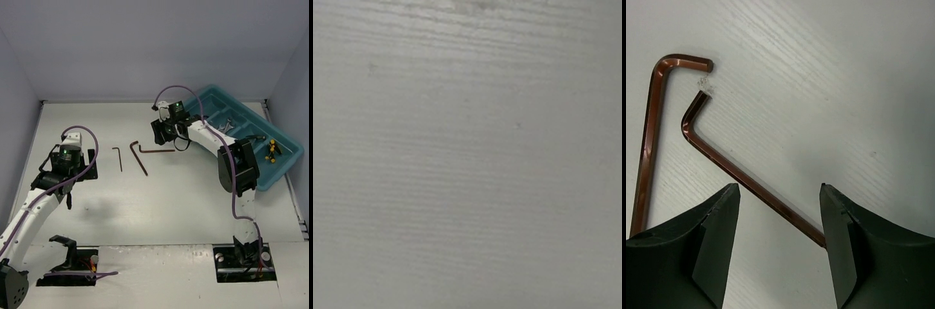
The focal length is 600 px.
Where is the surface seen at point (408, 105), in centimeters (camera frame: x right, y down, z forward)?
(-2.8, -2.3, 29.1)

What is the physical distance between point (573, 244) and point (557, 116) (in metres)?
0.06

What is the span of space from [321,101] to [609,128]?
140 mm

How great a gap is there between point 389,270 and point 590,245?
0.323 ft

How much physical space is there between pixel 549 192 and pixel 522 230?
0.074 feet

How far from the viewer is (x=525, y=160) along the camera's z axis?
287 millimetres

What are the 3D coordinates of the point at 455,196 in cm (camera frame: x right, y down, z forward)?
(-0.6, 2.1, 28.9)

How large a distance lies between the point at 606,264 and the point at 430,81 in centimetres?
12.2

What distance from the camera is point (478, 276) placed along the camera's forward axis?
0.29 m

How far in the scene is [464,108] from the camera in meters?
0.29

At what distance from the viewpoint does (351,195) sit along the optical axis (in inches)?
11.49

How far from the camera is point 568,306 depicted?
0.932ft

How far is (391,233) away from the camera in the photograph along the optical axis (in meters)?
0.29

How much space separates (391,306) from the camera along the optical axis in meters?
0.29

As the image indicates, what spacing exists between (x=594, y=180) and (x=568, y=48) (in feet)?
0.21

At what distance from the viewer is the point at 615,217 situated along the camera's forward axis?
0.28 m

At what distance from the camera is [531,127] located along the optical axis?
0.941 ft

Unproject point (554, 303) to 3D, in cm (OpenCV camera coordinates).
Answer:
(4.2, 7.3, 28.5)
